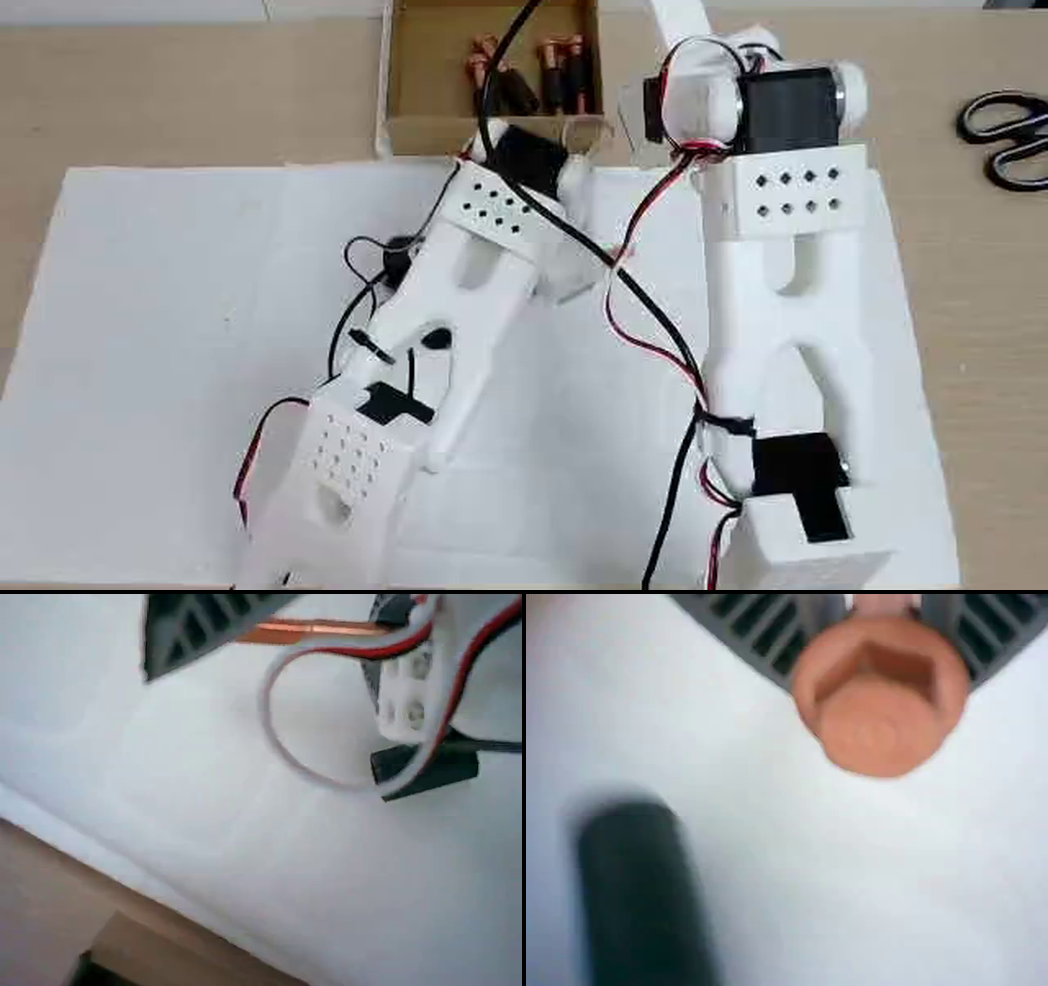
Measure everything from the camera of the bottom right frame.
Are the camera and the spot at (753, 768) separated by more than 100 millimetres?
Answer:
Yes
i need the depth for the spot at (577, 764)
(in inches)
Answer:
5.8 inches, roughly.
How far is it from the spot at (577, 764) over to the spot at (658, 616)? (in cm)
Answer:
Just about 6.8 centimetres.
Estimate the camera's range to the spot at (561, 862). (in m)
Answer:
It's roughly 0.174 metres from the lens.
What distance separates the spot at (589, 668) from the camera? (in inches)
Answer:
Looks like 5.1 inches.
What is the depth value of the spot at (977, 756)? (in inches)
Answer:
Depth: 6.0 inches.
